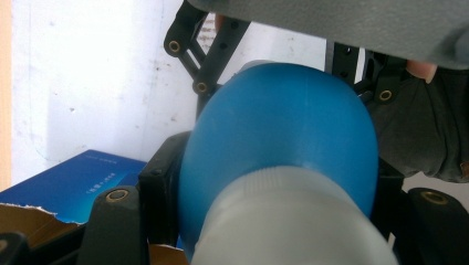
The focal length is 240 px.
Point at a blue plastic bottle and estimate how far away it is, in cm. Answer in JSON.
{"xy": [283, 118], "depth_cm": 6.7}
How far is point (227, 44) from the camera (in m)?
0.11
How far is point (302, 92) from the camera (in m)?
0.07
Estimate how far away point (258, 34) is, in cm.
33.0
